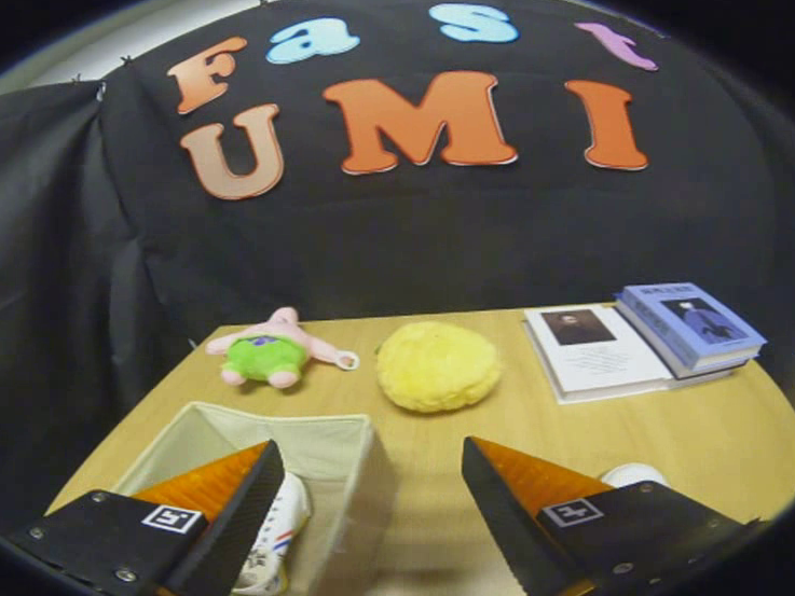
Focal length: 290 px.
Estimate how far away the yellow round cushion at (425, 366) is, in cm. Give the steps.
Real span ≈ 14.9 cm
Opposite edges: (375, 366), (501, 366)
Apparent span = 501 - 375 = 126 px
Depth = focal length * real span / apparent span = 290 * 14.9 / 126 = 34.3 cm
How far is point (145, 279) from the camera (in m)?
0.594
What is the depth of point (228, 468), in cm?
10.3
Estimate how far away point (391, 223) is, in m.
0.544
